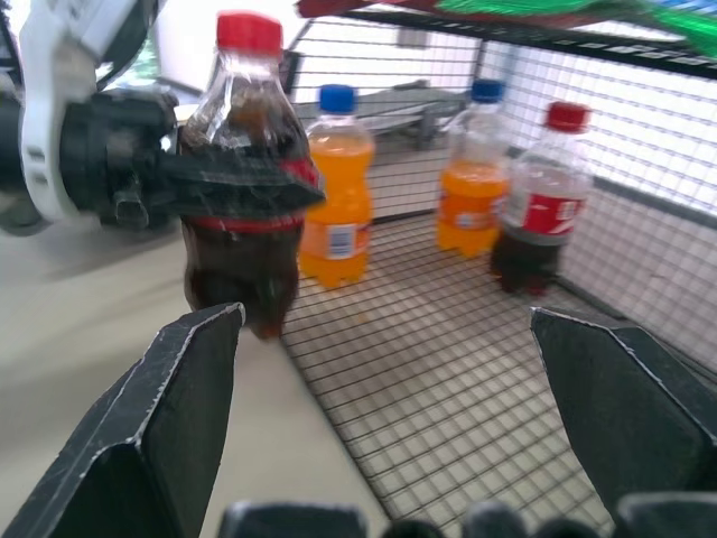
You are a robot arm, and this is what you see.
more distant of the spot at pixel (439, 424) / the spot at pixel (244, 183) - the spot at pixel (439, 424)
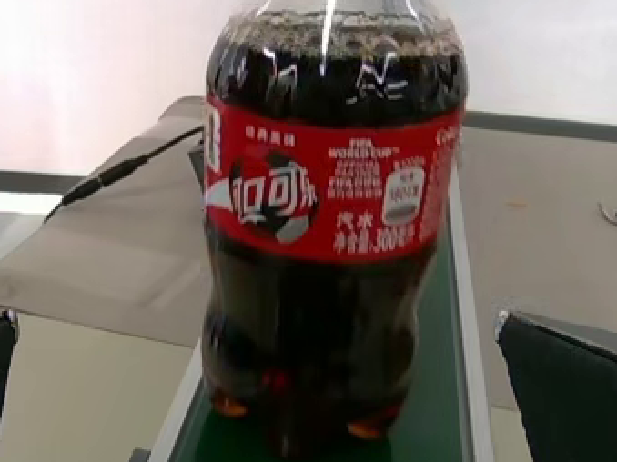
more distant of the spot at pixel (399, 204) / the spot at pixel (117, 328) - the spot at pixel (117, 328)
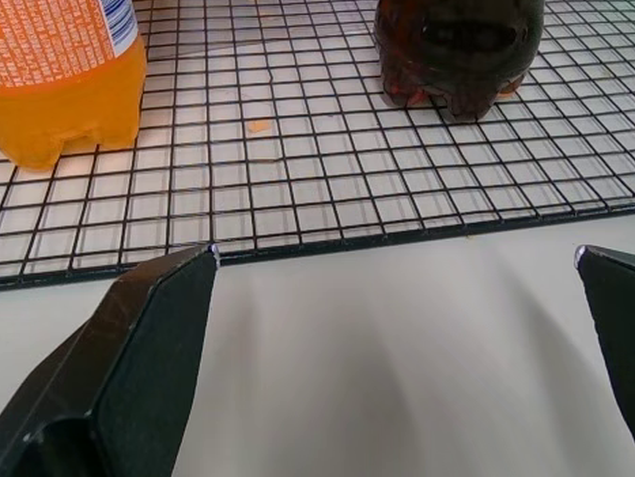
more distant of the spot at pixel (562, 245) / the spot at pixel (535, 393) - the spot at pixel (562, 245)
